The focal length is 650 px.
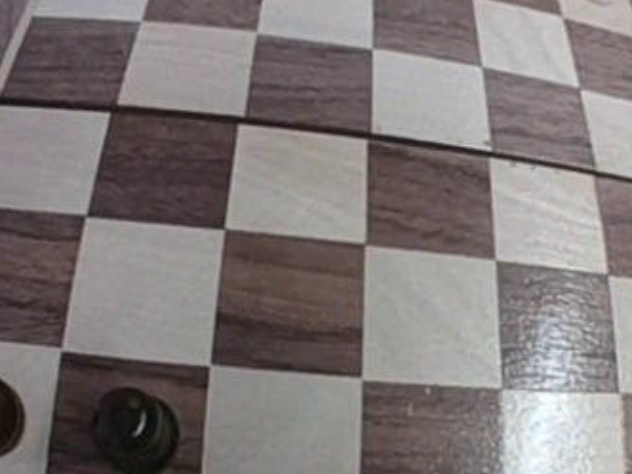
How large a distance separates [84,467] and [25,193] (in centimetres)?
6.1

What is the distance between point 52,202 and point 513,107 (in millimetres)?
117

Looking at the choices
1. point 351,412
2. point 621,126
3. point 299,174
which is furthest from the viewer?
point 621,126

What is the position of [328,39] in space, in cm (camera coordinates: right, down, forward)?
(0.3, -5.2, 16.6)

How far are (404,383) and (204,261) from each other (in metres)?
0.05

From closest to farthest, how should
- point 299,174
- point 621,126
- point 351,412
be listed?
point 351,412 → point 299,174 → point 621,126

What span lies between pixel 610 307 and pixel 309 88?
9.0 centimetres

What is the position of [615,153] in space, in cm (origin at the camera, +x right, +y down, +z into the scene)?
(8.2, -2.4, 16.4)

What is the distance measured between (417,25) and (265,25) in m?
0.04

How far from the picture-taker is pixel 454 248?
0.14 m

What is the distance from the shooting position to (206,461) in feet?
0.39

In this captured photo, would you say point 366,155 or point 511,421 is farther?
point 366,155

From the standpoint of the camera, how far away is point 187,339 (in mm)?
127

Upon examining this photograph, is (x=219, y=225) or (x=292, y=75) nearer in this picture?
(x=219, y=225)

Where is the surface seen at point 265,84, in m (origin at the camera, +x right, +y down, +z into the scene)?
(-0.012, -0.037, 0.156)

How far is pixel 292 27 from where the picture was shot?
16.6 cm

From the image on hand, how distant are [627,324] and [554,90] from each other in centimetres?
6.9

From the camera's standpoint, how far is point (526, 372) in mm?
134

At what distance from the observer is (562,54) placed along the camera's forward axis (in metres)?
0.18

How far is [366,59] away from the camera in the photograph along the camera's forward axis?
16.5cm

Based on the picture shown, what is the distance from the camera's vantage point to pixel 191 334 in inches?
5.02

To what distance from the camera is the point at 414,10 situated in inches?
6.92

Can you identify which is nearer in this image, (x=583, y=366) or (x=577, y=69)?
(x=583, y=366)
